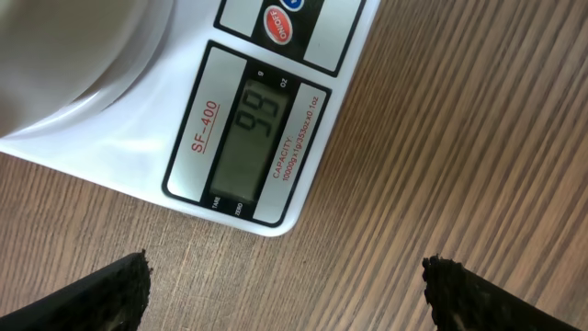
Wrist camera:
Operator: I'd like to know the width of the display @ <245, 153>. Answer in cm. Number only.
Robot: 2.0
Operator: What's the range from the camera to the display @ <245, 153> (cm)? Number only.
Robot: 13.1
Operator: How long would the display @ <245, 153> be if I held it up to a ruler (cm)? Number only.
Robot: 5.1
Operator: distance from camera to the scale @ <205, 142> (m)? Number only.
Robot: 0.127
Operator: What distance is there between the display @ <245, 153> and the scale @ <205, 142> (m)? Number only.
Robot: 0.018
